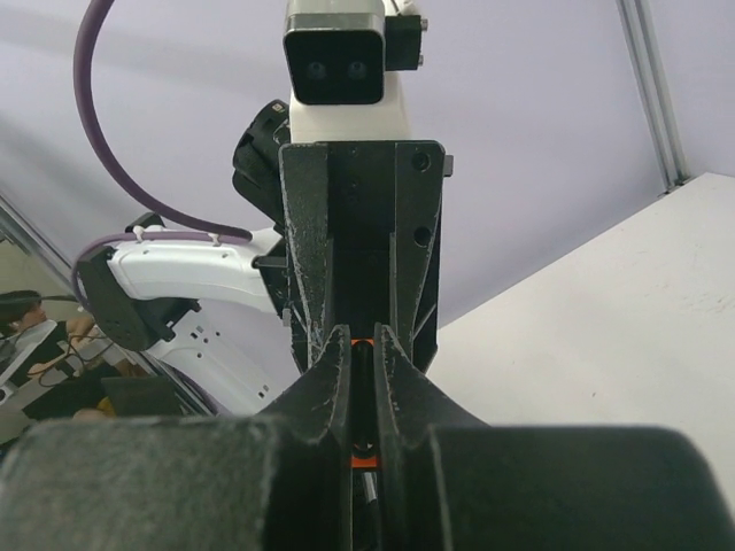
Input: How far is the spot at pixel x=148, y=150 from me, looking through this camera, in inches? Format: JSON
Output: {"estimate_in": 27.1}
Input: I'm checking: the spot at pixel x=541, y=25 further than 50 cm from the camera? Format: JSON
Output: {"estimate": true}
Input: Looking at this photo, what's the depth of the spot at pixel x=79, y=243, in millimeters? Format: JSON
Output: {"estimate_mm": 730}
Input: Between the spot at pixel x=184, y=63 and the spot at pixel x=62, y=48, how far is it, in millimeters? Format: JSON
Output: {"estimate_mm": 160}
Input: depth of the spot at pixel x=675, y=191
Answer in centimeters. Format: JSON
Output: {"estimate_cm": 79.0}
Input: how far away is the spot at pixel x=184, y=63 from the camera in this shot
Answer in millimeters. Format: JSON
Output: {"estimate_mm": 647}
